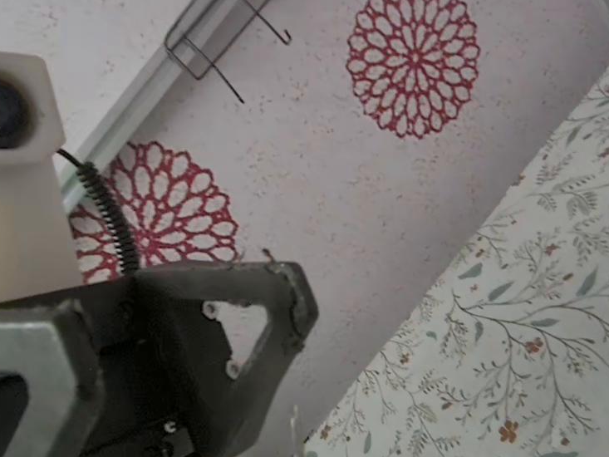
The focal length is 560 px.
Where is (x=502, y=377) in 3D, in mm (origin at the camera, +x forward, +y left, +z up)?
(460, -170, -121)

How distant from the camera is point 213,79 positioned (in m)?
0.632

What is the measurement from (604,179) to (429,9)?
0.283 m

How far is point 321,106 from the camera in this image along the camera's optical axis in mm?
666

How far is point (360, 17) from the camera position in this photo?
661 millimetres

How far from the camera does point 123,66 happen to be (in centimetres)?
60.8

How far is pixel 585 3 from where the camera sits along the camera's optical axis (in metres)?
0.726

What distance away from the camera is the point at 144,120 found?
0.621 m

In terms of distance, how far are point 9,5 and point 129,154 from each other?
0.541 feet

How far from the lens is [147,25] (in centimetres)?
60.8

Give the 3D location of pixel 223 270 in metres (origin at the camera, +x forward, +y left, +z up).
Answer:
(0.152, 0.021, -0.011)

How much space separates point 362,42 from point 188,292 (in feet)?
1.826

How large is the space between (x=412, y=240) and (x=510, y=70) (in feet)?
0.766

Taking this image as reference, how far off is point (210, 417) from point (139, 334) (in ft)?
0.118

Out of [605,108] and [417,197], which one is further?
[417,197]

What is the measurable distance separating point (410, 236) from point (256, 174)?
0.210 metres

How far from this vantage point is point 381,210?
2.299 ft

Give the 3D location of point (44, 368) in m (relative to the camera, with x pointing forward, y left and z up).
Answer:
(0.101, 0.047, -0.024)

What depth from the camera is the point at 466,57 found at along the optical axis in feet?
2.294
